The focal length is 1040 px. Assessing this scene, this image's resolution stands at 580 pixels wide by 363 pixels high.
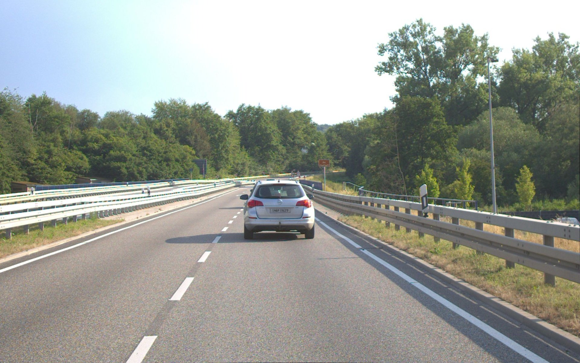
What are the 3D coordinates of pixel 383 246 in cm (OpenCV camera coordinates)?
(232, 166, 2510)

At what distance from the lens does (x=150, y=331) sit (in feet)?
35.3

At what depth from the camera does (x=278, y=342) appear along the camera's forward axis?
993 centimetres

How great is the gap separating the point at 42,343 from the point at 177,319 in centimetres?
219

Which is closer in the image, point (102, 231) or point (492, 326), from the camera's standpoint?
point (492, 326)

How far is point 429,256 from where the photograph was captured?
20.2 m

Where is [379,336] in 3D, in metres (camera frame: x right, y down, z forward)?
(0.92, 1.59, 10.46)

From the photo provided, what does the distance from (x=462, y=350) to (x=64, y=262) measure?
42.5 feet

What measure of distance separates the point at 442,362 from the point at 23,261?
13.1 m

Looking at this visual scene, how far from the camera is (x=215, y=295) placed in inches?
567

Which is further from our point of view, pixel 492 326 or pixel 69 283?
pixel 69 283

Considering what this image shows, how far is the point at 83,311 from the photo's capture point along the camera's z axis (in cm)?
1258

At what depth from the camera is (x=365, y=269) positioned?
1920cm

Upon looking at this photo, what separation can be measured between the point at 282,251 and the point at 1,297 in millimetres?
11208

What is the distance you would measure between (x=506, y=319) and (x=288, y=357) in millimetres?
3462

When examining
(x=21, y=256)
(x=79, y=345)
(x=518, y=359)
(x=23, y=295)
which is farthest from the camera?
(x=21, y=256)

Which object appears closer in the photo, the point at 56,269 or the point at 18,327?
the point at 18,327

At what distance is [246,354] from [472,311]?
13.8ft

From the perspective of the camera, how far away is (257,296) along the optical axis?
1436 cm

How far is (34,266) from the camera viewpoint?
65.2ft

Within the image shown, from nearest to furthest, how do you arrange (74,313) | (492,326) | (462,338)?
(462,338), (492,326), (74,313)

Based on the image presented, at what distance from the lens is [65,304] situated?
13268mm

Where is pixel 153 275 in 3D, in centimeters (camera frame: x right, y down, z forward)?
(-231, 166, 1785)
